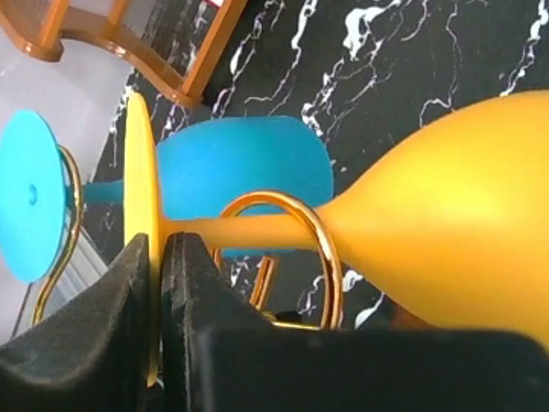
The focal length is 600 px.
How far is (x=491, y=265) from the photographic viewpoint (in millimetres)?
156

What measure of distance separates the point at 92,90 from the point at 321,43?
329mm

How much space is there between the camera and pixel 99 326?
8.5 cm

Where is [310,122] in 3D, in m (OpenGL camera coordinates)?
(0.029, 0.068, -0.493)

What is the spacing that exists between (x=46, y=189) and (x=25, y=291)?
0.657 metres

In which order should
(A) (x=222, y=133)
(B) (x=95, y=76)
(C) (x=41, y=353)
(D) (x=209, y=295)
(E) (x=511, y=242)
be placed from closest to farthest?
(C) (x=41, y=353), (D) (x=209, y=295), (E) (x=511, y=242), (A) (x=222, y=133), (B) (x=95, y=76)

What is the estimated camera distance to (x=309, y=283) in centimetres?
49.6

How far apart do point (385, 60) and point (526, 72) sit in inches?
3.92

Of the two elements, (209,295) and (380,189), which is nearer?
(209,295)

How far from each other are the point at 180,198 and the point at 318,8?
26.7 centimetres

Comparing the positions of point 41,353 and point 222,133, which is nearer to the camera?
point 41,353

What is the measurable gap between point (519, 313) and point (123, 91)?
587mm

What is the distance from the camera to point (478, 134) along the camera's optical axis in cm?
16.5

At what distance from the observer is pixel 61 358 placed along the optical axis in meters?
0.071

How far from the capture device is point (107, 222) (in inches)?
27.13

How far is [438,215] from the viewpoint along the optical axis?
0.159 metres

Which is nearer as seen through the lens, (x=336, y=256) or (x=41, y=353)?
(x=41, y=353)

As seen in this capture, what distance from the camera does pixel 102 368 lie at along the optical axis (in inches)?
2.74

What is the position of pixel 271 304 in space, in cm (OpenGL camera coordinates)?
(-0.4, -8.4, -52.3)

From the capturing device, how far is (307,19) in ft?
1.625

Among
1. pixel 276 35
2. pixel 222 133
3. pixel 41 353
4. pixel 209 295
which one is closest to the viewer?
pixel 41 353

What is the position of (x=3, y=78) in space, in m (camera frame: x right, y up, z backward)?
(-0.293, 0.138, -0.612)

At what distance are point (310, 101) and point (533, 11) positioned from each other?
0.173 metres
